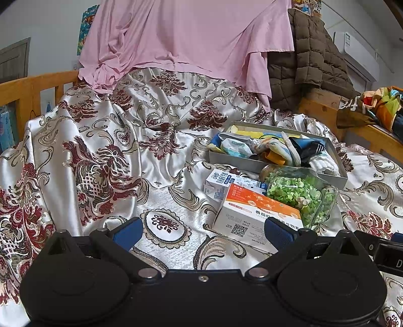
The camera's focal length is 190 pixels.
From the camera's viewpoint, the farther of the grey tray @ 254,165 and the pink sheet @ 186,43 is the pink sheet.
The real-world length of the white packet @ 236,148 comes to approximately 2.9 in.
The distance separating the orange-and-white box @ 254,214 and the white packet @ 236,148 is roughly 9.1 in.
The vector from the pink sheet @ 186,43 to the grey tray @ 254,165 has a length of 35.9 in.
The estimated width of the white packet @ 236,148 is 1.5 in.
Measured from the camera, the blue-and-white cloth @ 282,148 is 14.3 in away.
